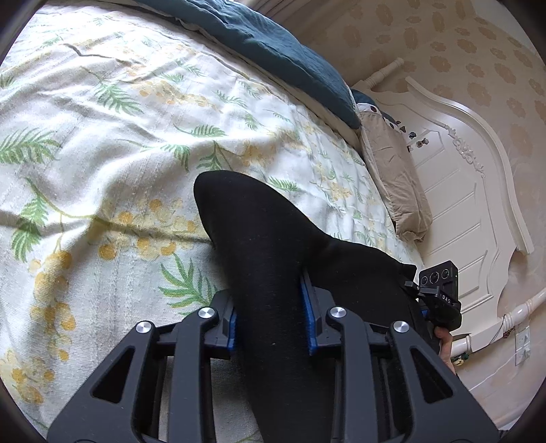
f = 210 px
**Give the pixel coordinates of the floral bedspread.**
(102, 136)

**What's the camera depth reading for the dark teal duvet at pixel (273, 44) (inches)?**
15.2

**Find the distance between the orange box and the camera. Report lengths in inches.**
not in view

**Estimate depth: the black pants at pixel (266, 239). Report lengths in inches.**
3.8

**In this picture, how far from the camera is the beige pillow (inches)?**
22.7

